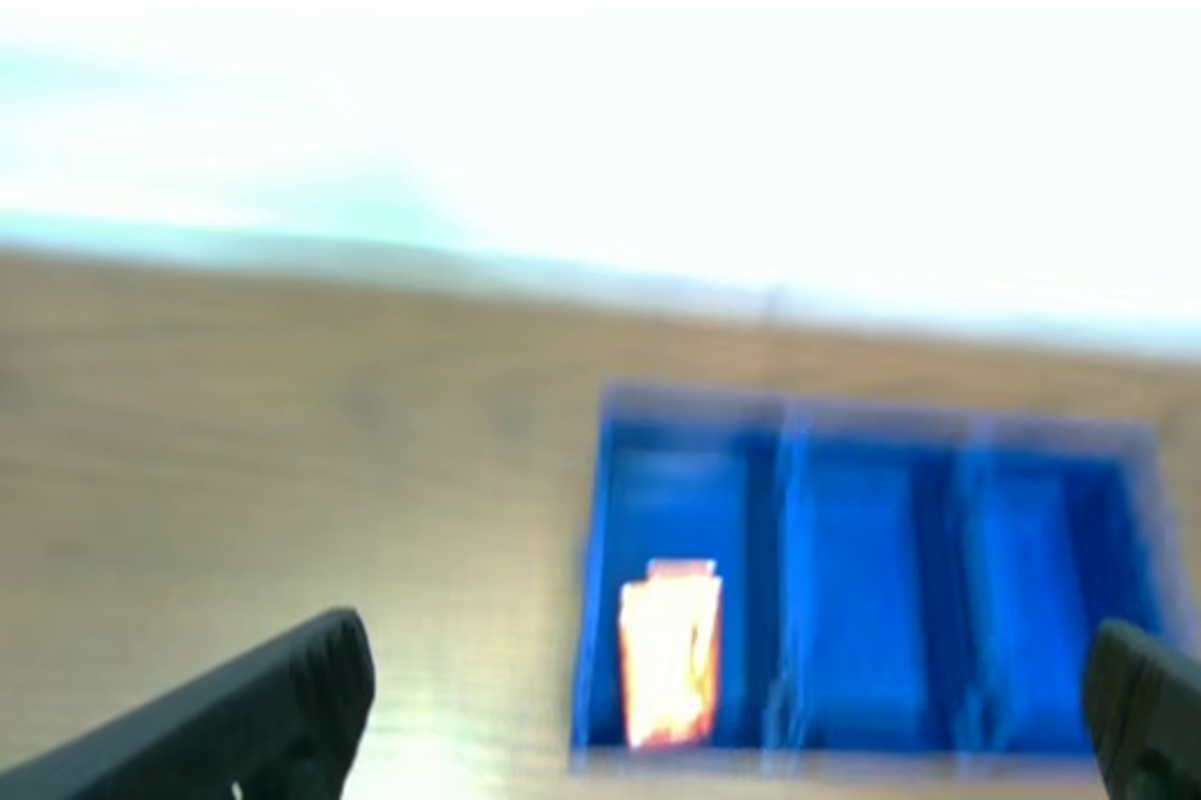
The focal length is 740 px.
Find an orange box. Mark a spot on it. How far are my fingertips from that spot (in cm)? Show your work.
Where the fingertips would meet: pixel (713, 665), depth ≈ 9.6 cm
Orange box: pixel (668, 602), depth ≈ 37.2 cm
Forward = object depth − fingertip depth = 37.2 − 9.6 = 27.6 cm
Right of the fingertips ≈ -2.1 cm
Down from the fingertips ≈ 7.1 cm
Distance = √(forward² + right² + down²) = √(27.6² + (-2.1)² + 7.1²) = 28.6 cm
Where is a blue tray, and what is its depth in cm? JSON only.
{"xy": [933, 539], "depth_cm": 40.7}
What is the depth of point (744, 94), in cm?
33.6
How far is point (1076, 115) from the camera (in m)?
0.346
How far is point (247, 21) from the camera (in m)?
0.312
